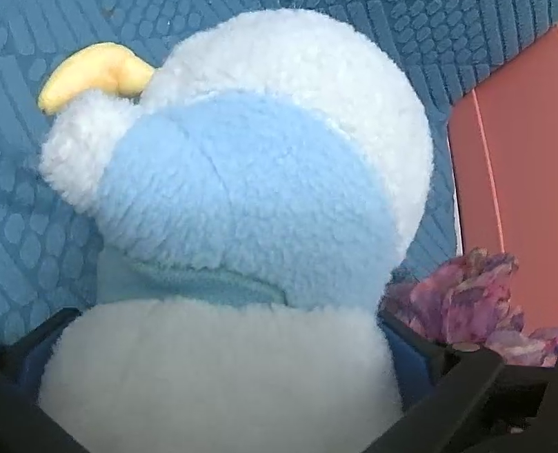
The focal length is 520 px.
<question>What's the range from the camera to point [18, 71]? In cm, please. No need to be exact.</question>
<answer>22 cm</answer>
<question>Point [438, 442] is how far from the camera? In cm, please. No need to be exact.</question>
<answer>7 cm</answer>
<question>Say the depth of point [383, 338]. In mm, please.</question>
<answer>126 mm</answer>
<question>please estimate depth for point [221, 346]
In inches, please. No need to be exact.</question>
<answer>4 in</answer>
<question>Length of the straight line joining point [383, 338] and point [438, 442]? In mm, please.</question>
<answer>57 mm</answer>
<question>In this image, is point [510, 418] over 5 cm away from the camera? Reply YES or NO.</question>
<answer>YES</answer>
